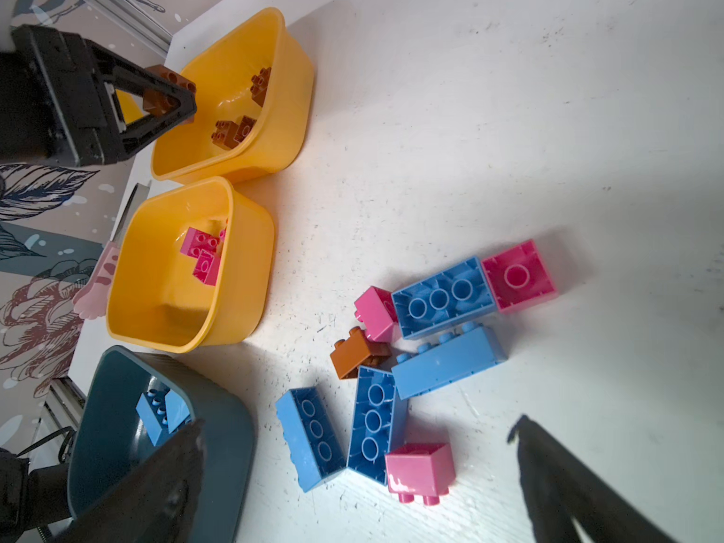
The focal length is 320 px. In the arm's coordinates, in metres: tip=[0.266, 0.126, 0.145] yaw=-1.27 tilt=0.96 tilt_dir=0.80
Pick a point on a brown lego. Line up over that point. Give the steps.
Brown lego: at (355, 352)
Spot straight below the gripper: (482, 408)
Offset right in the image ≈ -0.075 m
Offset up in the image ≈ 0.033 m
Image right, in the arm's axes = (cos(yaw), sin(yaw)) = (cos(-1.27), sin(-1.27)) = (0.296, -0.955)
Image up, in the arm's axes = (-sin(yaw), cos(yaw)) = (0.955, 0.296)
Move = offset right × image right + offset up × image up = -0.075 × (0.296, -0.955) + 0.033 × (0.955, 0.296) = (0.009, 0.081) m
Goal = tip + move = (0.266, 0.126) + (0.009, 0.081) = (0.275, 0.207) m
Distance to move = √(0.009² + 0.081²) = 0.081 m
Lined up to begin with (within 0.02 m)? 0.081 ≥ 0.02, so no
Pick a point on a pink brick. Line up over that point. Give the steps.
Pink brick: at (521, 285)
Spot straight below the gripper: (482, 408)
Offset right in the image ≈ 0.036 m
Offset up in the image ≈ 0.062 m
Image right, in the arm's axes = (cos(yaw), sin(yaw)) = (cos(-1.27), sin(-1.27)) = (0.296, -0.955)
Image up, in the arm's axes = (-sin(yaw), cos(yaw)) = (0.955, 0.296)
Move = offset right × image right + offset up × image up = 0.036 × (0.296, -0.955) + 0.062 × (0.955, 0.296) = (0.070, -0.016) m
Goal = tip + move = (0.266, 0.126) + (0.070, -0.016) = (0.336, 0.110) m
Distance to move = √(0.070² + (-0.016)²) = 0.072 m
Lined up to begin with (within 0.02 m)? 0.072 ≥ 0.02, so no
